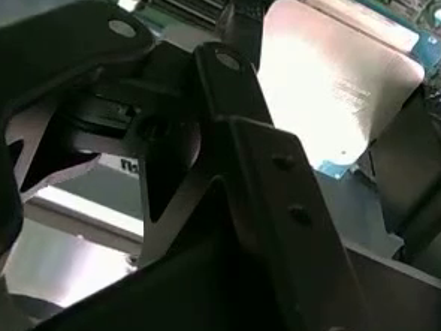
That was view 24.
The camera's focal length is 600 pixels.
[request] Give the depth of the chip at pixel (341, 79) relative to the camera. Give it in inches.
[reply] 5.7
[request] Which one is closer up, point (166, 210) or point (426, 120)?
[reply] point (166, 210)
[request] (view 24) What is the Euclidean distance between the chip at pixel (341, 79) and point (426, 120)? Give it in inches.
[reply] 0.9
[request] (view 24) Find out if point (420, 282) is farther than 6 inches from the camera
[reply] no
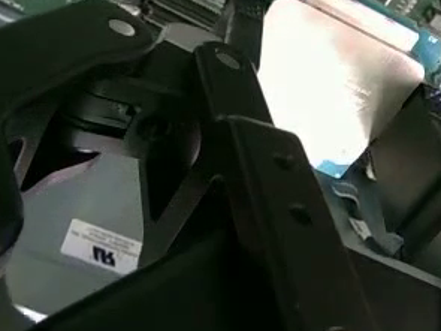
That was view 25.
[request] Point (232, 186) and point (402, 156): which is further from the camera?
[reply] point (402, 156)
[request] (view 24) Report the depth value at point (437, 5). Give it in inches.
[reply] 12.0
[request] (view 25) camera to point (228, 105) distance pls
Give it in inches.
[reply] 3.8
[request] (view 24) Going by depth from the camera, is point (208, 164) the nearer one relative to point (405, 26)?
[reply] yes
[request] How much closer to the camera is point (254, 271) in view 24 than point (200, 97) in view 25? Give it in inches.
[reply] 1.1
